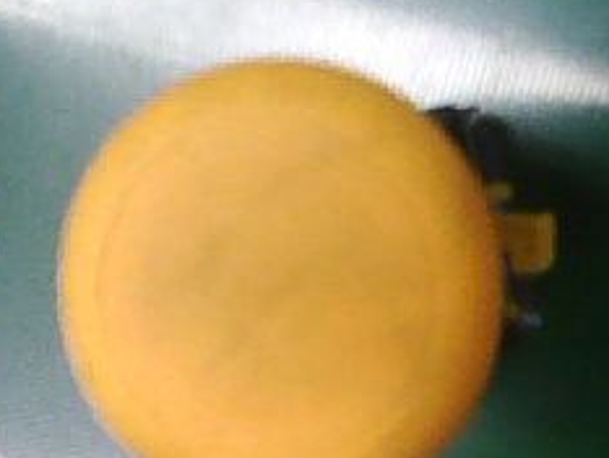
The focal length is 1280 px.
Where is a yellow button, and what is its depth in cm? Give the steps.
Pixel: (282, 264)
Opposite edges: (61, 290), (503, 290)
Apparent size = 503 - 61 = 442 px
Actual size ≈ 3.5 cm
Depth = focal length × actual size / apparent size = 1280 × 3.5 / 442 = 10.1 cm
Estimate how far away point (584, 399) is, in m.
0.178
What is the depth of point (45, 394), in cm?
19.0
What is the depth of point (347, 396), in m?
0.095
